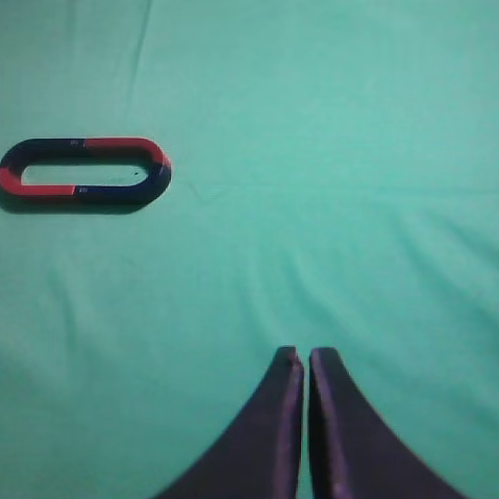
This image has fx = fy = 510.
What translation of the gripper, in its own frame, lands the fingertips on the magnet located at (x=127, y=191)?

Go 15.5 cm left, 9.0 cm down and 35.4 cm forward.

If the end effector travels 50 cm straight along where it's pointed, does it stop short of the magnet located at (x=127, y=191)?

No

